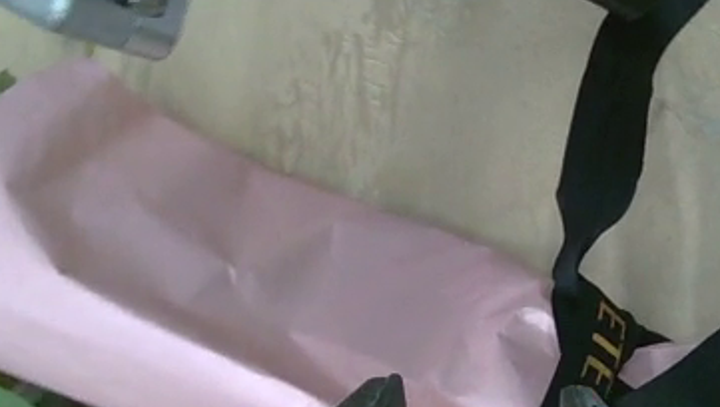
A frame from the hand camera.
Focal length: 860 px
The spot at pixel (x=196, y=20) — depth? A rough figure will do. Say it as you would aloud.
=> Four hundred four millimetres
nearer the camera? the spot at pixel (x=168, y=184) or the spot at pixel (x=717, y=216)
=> The spot at pixel (x=717, y=216)
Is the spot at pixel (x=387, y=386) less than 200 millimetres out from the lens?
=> Yes
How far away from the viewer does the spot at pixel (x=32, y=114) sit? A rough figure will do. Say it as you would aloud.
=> Three hundred thirty millimetres
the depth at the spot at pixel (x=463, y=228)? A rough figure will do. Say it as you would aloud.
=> Three hundred eight millimetres
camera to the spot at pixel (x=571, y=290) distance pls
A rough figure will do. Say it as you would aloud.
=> Two hundred thirty-one millimetres
